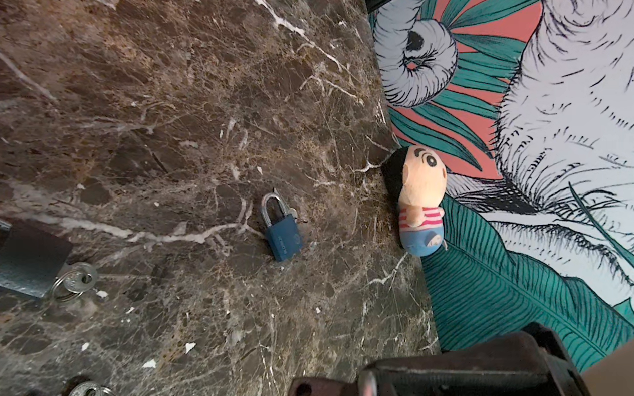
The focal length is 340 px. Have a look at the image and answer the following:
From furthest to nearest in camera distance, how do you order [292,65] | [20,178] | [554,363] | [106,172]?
[292,65]
[106,172]
[20,178]
[554,363]

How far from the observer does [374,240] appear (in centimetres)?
50.8

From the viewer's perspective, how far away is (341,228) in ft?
1.465

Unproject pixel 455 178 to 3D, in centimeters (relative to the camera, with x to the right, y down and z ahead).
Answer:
(28.1, -3.6, 64.8)

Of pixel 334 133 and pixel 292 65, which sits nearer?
pixel 292 65

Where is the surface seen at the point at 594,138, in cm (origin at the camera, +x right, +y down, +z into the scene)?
(46.0, -9.3, 50.1)

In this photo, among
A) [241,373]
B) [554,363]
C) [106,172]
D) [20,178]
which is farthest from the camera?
[241,373]

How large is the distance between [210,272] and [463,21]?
24.36 inches

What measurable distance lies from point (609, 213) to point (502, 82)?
27.8 cm

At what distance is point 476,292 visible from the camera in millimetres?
635

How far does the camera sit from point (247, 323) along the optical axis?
0.308 metres

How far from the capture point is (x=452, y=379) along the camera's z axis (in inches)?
4.77

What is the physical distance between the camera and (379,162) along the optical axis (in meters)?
0.571

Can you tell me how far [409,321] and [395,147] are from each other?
29.7 cm

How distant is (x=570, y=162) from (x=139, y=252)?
626 mm

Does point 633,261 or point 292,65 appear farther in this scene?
point 633,261

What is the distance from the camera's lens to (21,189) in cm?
21.8

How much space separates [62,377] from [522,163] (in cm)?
64.9

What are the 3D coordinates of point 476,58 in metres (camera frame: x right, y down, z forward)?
(0.305, -0.247, 0.610)

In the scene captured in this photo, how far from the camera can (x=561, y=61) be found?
0.525m

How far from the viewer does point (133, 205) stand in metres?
0.260

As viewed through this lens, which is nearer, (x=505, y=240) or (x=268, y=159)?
(x=268, y=159)

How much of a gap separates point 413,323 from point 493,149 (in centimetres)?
33.6
